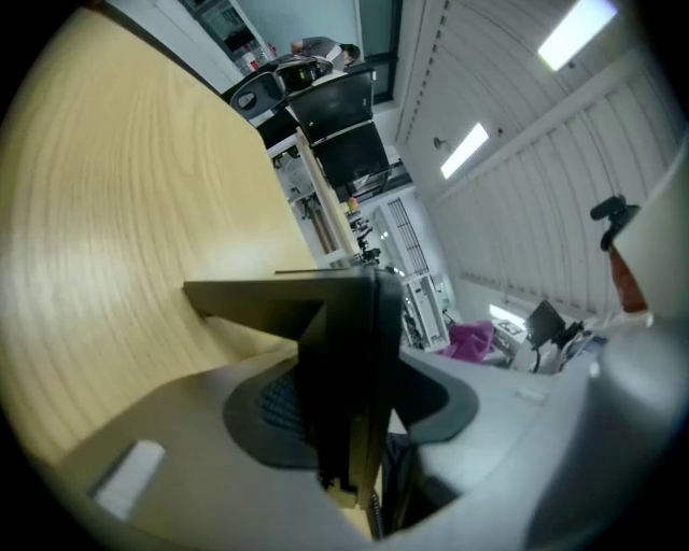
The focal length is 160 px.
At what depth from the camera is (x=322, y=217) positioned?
3169 mm

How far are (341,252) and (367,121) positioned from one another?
34.90 inches

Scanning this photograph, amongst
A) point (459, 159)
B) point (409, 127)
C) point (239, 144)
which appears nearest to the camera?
point (239, 144)

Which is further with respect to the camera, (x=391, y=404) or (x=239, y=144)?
(x=239, y=144)

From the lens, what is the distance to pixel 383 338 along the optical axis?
7.0cm

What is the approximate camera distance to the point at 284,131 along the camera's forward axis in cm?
89.9

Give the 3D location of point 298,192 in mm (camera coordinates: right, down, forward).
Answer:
(-859, -1431, 2716)

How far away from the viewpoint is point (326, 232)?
3348 millimetres

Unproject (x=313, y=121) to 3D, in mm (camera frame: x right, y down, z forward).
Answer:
(-179, -834, 703)

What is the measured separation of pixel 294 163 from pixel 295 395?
3149 mm

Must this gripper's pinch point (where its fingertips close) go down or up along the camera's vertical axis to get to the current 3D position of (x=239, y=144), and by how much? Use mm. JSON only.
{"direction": "up", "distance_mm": 233}

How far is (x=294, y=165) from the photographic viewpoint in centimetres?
244.4

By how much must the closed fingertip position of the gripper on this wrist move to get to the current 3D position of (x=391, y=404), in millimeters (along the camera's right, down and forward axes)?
(16, 19, -39)

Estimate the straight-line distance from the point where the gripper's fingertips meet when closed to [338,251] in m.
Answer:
0.859

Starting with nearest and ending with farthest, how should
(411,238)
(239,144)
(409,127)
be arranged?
(239,144) < (409,127) < (411,238)

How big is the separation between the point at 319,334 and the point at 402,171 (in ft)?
17.780

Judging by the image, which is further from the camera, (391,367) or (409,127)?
(409,127)

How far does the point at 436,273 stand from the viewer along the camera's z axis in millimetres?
4608

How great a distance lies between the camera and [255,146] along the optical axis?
0.217 metres

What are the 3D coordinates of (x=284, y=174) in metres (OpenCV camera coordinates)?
(-1.040, -1.629, 2.424)

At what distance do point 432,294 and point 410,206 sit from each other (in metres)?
2.884

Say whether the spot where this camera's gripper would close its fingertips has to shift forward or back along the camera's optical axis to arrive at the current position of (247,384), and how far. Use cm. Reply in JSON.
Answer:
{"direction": "back", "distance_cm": 4.1}

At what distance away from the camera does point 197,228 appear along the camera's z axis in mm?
96

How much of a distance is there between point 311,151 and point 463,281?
11.731 ft

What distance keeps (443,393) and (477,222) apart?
302.8cm

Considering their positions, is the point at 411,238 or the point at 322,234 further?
the point at 411,238

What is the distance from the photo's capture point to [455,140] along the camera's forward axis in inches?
67.48
